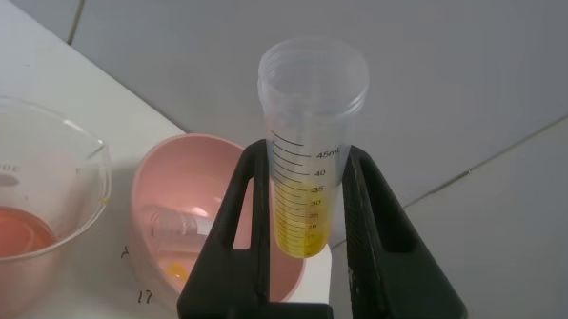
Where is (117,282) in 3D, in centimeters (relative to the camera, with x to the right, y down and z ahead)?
(-12.2, 9.0, 22.1)

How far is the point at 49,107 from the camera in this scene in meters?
0.262

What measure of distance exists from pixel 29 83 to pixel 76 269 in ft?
0.559

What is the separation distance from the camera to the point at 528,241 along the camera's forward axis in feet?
1.199

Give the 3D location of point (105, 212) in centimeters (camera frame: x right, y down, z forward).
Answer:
(-14.4, 4.3, 24.5)

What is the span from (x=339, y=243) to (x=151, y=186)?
275mm

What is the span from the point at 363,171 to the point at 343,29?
0.653 feet

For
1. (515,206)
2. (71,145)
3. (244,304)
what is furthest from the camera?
(515,206)

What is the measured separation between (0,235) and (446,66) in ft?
1.155

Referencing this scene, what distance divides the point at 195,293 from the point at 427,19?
10.67 inches

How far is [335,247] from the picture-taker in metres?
0.426

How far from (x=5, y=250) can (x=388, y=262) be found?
0.742ft

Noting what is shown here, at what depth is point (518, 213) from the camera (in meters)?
0.346

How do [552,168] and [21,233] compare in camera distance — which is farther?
[552,168]

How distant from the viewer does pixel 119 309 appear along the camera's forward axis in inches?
8.31

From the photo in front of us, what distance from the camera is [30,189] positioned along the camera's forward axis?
0.182 meters

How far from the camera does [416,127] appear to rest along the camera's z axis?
0.308 m

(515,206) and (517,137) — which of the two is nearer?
(517,137)

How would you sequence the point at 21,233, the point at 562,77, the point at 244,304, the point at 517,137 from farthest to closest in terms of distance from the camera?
the point at 517,137 → the point at 562,77 → the point at 21,233 → the point at 244,304

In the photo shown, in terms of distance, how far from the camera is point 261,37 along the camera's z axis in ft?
0.926

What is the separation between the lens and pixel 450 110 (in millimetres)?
293

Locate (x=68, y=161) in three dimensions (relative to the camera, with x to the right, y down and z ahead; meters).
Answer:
(-0.117, 0.001, 0.165)

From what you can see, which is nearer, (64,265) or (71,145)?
(71,145)
